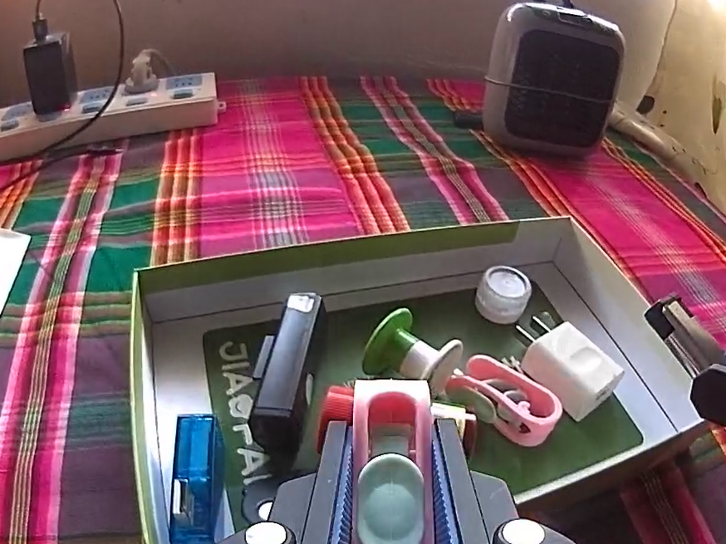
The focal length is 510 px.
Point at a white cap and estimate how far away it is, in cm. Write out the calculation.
Pixel: (504, 292)
Edge pixels: (490, 322), (514, 268)
Size in the image = √((514 − 490)² + (322 − 268)²) = 59 px
True size ≈ 3.2 cm
Distance from the camera = focal length × true size ÷ size in the image = 510 × 3.2 ÷ 59 = 27.7 cm
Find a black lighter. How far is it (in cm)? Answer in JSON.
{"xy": [292, 371], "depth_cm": 19.6}
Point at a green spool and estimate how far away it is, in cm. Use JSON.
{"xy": [400, 342], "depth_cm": 21.5}
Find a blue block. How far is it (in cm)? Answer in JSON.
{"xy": [197, 475], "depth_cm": 16.4}
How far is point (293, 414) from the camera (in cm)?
18.4
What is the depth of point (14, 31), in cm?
42.7
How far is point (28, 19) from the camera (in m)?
0.42
